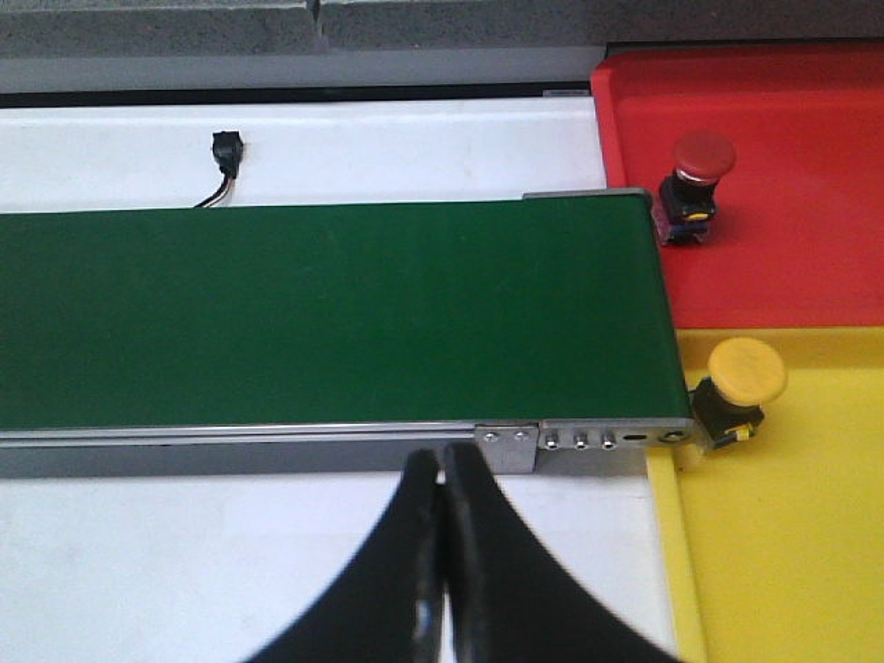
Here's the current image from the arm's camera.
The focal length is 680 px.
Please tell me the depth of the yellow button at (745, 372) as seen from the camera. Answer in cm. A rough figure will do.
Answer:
34 centimetres.
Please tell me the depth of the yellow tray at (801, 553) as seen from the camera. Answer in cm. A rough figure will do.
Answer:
36 centimetres.
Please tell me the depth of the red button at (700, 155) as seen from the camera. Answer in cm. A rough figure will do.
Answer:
42 centimetres.
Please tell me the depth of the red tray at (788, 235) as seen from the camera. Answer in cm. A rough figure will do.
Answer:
48 centimetres.
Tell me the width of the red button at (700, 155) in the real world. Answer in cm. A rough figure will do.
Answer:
4 centimetres.
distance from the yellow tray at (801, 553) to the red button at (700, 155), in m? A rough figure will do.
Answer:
0.23 metres.
